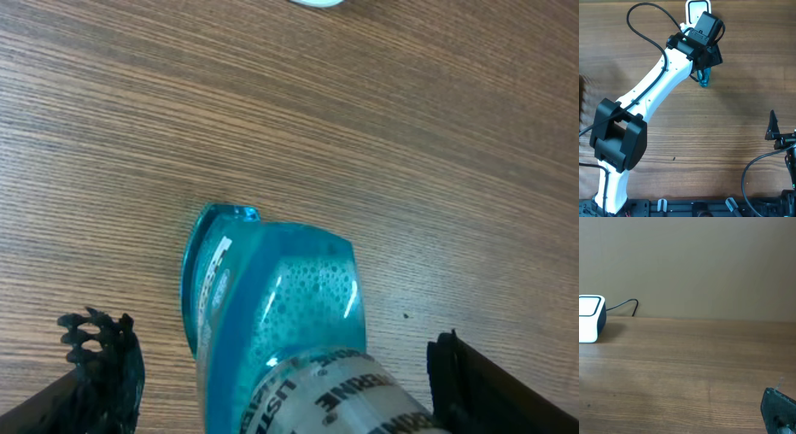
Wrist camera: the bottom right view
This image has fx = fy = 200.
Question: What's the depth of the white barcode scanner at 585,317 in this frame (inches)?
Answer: It's roughly 17.7 inches from the lens.

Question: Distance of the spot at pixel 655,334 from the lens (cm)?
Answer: It's roughly 52.8 centimeters from the lens.

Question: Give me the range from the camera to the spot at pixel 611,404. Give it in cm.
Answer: Close to 30.7 centimeters.

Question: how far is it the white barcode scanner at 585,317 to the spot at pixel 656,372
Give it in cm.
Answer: approx 22.7 centimeters

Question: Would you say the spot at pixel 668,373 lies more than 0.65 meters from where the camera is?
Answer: Nope

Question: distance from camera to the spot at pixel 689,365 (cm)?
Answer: 41.7 centimeters from the camera.

